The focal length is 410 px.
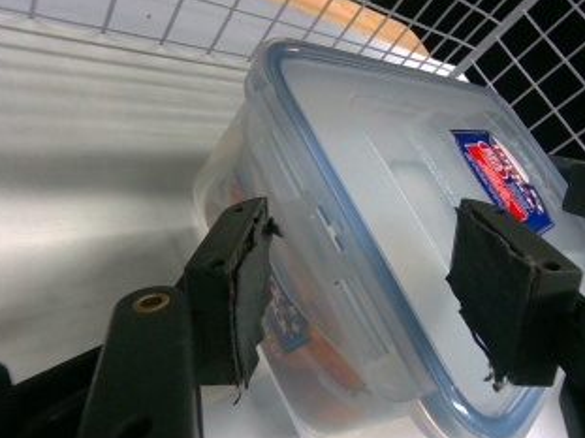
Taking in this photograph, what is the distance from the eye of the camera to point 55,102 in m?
0.149

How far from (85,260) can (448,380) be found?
0.106m

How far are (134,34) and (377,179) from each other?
5.85 inches

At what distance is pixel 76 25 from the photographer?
174 mm

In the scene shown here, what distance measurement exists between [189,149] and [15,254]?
0.242ft

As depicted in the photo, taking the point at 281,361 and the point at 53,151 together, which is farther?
the point at 53,151

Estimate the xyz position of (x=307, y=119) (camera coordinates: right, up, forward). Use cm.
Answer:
(0.4, 2.2, 9.1)

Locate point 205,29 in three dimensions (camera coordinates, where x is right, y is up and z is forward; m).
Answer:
(-0.047, 0.104, 0.225)

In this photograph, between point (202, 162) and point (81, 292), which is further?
point (202, 162)

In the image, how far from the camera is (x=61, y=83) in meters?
0.154

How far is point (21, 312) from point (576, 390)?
4.94 inches

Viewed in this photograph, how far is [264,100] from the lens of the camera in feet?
0.309

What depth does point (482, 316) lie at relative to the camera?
3.20 inches

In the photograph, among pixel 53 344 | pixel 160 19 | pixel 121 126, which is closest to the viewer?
pixel 53 344

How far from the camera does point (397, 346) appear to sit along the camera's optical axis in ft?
0.257

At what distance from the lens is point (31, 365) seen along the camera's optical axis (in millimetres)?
106

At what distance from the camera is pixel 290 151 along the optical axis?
89 millimetres

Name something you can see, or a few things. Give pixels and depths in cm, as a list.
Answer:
- container (395, 245): 9.2 cm
